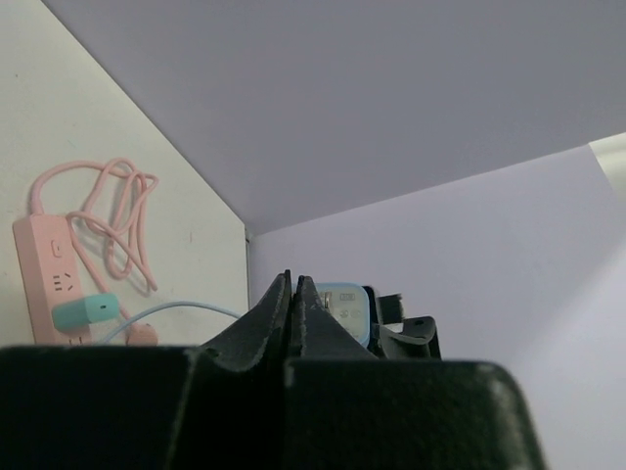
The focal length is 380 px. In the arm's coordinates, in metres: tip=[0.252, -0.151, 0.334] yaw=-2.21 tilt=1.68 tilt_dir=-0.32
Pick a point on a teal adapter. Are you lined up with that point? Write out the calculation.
Teal adapter: at (83, 312)
Going straight down, the gripper lands: left of the picture
Error right in the picture: about 0.084 m
Error up in the picture: about 0.155 m
Picture right, in the arm's axes = (cos(yaw), sin(yaw)) = (cos(-2.21), sin(-2.21)) = (-0.597, -0.803)
Picture up, in the arm's axes = (-sin(yaw), cos(yaw)) = (0.803, -0.597)
Move = error right * picture right + error up * picture up = 0.084 * (-0.597, -0.803) + 0.155 * (0.803, -0.597) = (0.074, -0.160) m
New position = tip + move = (0.252, -0.151) + (0.074, -0.160) = (0.326, -0.311) m
Distance to move = sqrt(0.074^2 + (-0.160)^2) = 0.176 m
Lined up (within 0.02 m)? 0.176 >= 0.02, so no
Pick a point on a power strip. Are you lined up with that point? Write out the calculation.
Power strip: at (39, 269)
Going straight down, the gripper lands: left of the picture
Error right in the picture: about 0.040 m
Error up in the picture: about 0.184 m
Picture right, in the arm's axes = (cos(yaw), sin(yaw)) = (cos(-2.21), sin(-2.21)) = (-0.597, -0.803)
Picture up, in the arm's axes = (-sin(yaw), cos(yaw)) = (0.803, -0.597)
Move = error right * picture right + error up * picture up = 0.040 * (-0.597, -0.803) + 0.184 * (0.803, -0.597) = (0.124, -0.142) m
New position = tip + move = (0.252, -0.151) + (0.124, -0.142) = (0.376, -0.293) m
Distance to move = sqrt(0.124^2 + (-0.142)^2) = 0.189 m
Lined up (within 0.02 m)? 0.189 >= 0.02, so no
